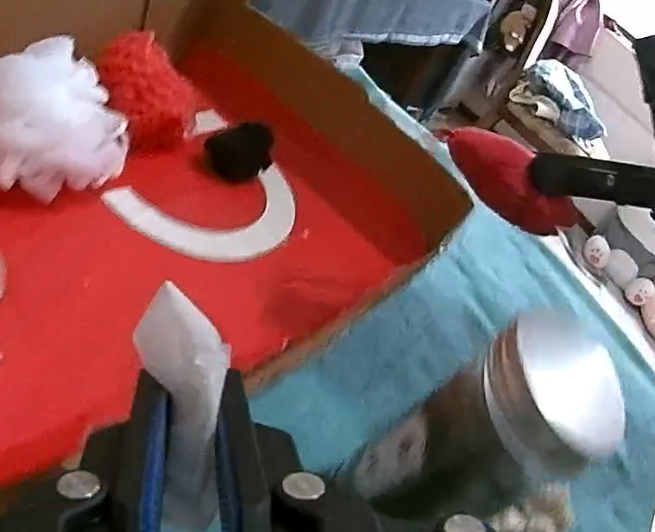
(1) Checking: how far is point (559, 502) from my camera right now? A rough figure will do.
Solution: Maybe 0.26 m.
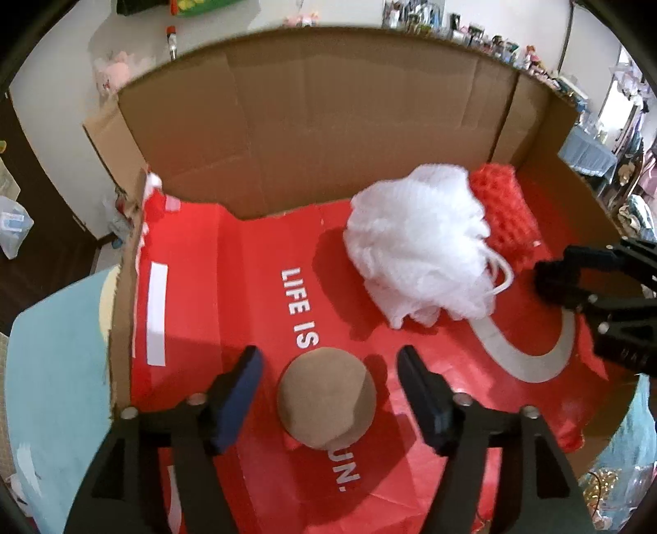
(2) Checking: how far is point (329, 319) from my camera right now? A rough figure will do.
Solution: Maybe 0.15 m.
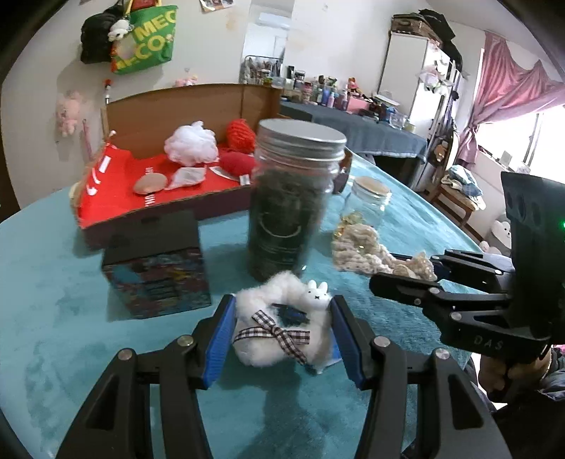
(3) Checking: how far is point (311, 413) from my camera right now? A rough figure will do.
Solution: Maybe 0.11 m.
